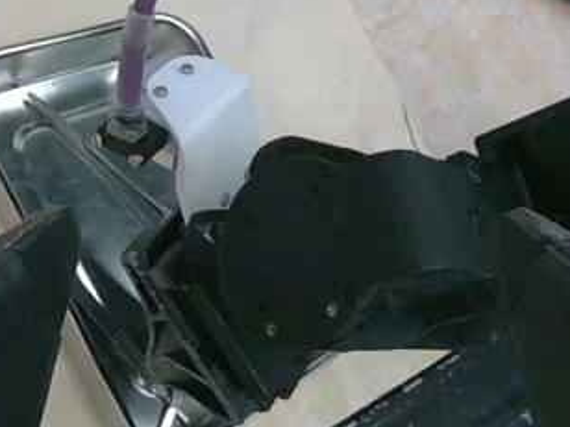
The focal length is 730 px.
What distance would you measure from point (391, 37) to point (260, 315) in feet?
1.527

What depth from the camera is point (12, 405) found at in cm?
12.0

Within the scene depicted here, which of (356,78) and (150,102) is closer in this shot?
(150,102)

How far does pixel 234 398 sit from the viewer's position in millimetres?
335

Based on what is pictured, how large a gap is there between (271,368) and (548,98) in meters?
0.523

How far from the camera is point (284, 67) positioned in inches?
21.49

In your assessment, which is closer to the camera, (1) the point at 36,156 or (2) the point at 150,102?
(2) the point at 150,102

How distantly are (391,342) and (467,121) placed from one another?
45.2cm

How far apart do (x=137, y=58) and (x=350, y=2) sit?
0.398 metres

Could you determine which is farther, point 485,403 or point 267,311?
point 485,403

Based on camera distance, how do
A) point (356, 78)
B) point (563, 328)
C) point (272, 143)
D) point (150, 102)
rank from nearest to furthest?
point (563, 328)
point (272, 143)
point (150, 102)
point (356, 78)

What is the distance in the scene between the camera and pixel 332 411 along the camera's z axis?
1.560 feet

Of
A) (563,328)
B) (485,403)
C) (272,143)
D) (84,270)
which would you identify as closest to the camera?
(563,328)

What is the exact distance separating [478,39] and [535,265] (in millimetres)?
616

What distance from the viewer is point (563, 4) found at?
0.814 m

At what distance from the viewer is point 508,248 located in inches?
5.68

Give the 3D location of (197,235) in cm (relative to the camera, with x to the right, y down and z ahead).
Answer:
(-3.5, 0.8, 29.0)

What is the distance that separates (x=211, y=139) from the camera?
11.41 inches

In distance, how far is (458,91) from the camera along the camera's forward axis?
2.145 ft

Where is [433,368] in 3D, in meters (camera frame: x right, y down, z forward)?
(0.106, 0.110, 0.530)

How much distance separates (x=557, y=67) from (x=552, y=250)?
0.703 meters

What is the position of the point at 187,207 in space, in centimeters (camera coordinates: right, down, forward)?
(-4.0, -0.3, 29.7)

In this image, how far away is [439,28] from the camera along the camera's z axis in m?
0.672
